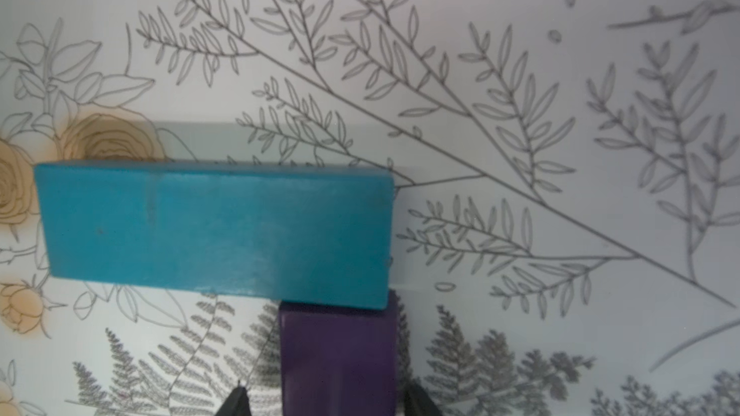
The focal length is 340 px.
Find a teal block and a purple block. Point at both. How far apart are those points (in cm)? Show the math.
Teal block: at (212, 232), depth ≈ 8.0 cm
Purple block: at (338, 368), depth ≈ 8.1 cm
Difference across the image ≈ 4.3 cm
Depth difference = 8.1 - 8.0 = 0.1 cm
Straight-line distance = sqrt(difference across the image^2 + depth difference^2) = sqrt(4.3^2 + 0.1^2) = 4.3 cm
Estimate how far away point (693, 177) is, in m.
0.07
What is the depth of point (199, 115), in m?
0.09
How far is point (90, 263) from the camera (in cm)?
8.8
